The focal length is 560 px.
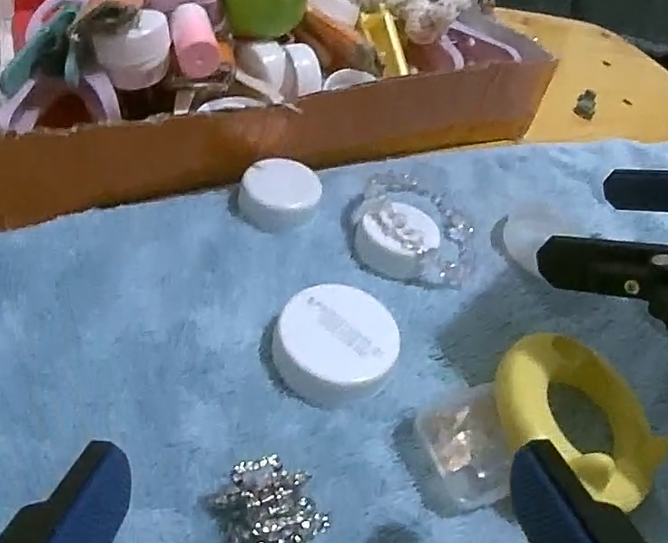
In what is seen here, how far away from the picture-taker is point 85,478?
3.53 inches

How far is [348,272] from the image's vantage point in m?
0.201

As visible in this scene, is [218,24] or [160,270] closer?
[160,270]

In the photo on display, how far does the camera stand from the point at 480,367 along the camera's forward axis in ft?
0.604

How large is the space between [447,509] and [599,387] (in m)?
0.073

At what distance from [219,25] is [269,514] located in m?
0.205

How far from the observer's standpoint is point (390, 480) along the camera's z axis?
15.0 cm

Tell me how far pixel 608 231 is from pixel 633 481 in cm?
14.6

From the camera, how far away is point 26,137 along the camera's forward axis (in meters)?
0.157

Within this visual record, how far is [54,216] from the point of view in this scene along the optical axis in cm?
19.1

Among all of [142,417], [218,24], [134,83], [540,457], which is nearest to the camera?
[540,457]

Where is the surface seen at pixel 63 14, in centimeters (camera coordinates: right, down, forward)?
(-11.7, -11.4, 20.4)

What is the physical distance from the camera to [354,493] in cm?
14.5

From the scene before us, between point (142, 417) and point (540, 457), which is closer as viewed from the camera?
point (540, 457)

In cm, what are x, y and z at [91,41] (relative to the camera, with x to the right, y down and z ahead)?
(-9.4, -9.1, 19.0)

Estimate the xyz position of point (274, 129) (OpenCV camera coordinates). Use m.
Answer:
(-0.022, -0.054, 0.204)

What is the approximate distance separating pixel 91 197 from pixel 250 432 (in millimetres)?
106

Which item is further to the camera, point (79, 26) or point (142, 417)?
point (79, 26)

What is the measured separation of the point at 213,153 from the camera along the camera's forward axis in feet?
0.664

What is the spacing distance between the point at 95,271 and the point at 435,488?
0.428 ft

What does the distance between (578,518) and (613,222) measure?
220mm

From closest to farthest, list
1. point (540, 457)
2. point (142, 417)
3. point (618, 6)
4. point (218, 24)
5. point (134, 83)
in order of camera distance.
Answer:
point (540, 457), point (142, 417), point (134, 83), point (218, 24), point (618, 6)

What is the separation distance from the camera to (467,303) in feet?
0.667
